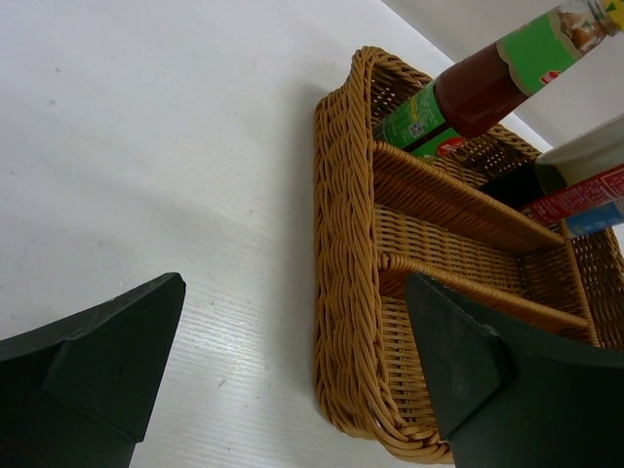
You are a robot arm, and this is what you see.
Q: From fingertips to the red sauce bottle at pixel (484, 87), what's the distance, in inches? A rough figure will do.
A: Approximately 8in
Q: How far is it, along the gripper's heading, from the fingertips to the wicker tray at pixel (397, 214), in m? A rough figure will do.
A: Approximately 0.14m
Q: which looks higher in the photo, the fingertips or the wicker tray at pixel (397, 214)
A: The wicker tray at pixel (397, 214)
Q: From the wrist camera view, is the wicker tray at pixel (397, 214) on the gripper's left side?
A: No
